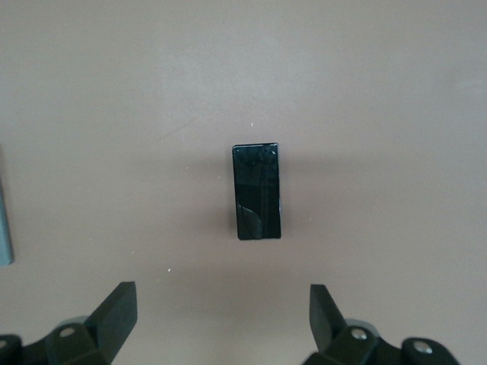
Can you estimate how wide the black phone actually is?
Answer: 68 mm
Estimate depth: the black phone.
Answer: 455 mm
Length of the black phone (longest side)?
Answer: 153 mm
